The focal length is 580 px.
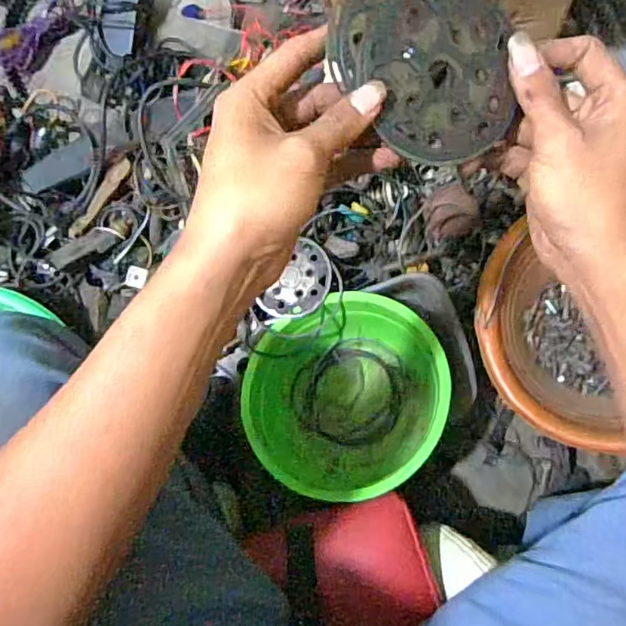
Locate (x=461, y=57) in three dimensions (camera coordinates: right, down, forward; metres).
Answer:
(0.085, -0.144, 0.324)

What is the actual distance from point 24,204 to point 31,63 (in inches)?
8.94

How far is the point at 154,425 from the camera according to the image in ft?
0.95

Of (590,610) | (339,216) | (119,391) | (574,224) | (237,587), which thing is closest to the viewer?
(119,391)

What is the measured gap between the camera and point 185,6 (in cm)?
81.2

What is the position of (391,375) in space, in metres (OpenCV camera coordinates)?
(0.097, 0.076, 0.700)

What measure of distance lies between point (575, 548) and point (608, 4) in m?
0.70

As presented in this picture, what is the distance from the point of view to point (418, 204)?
2.315ft

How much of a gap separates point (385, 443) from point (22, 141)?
1.937ft

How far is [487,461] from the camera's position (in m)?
0.74

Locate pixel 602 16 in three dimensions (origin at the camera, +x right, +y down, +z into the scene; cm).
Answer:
(38.9, -39.7, 76.4)

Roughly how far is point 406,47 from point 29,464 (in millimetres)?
289

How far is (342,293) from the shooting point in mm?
666

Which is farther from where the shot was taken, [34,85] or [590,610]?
[34,85]

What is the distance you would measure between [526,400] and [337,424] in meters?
0.22

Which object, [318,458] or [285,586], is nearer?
[285,586]

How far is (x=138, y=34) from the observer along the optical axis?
0.77m

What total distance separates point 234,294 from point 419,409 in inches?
17.06

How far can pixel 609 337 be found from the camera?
0.32 m

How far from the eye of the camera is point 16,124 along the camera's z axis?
2.450ft

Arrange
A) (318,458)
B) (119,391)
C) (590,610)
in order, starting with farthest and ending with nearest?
(318,458), (590,610), (119,391)

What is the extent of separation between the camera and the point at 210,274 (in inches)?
10.92

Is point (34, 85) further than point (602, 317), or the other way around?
point (34, 85)
